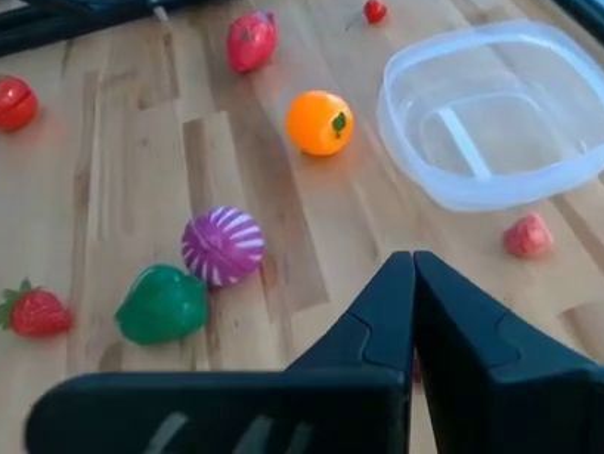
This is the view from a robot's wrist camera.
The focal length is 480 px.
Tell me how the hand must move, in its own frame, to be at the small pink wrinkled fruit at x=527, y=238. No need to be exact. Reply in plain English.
In the end effector's own frame, reaching the small pink wrinkled fruit at x=527, y=238 takes a move of 9 cm right, 9 cm down and 20 cm forward.
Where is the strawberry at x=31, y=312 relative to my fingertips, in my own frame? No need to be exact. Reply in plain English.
24 cm left, 13 cm down and 18 cm forward, gripper frame.
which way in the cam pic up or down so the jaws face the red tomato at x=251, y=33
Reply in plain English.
Up in the wrist-cam view.
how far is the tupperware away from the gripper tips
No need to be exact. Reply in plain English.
That's about 34 cm.
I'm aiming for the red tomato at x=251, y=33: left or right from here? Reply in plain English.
From what I can see, left.
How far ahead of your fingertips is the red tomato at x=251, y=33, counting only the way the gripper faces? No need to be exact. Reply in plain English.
About 40 cm, forward only.
